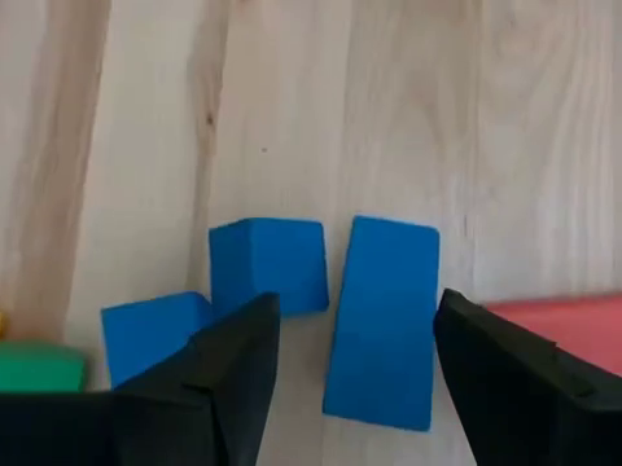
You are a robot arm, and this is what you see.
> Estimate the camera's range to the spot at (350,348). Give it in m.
0.123 m.
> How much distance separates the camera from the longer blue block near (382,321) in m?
0.126 m.
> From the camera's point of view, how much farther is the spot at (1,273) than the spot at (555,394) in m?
0.096 m.
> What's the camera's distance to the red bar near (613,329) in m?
0.126 m.
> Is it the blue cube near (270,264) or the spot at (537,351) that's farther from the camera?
The blue cube near (270,264).
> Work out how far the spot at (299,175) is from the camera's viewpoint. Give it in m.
0.153 m.
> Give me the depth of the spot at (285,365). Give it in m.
0.143 m.
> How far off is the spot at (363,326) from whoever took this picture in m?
0.125 m.
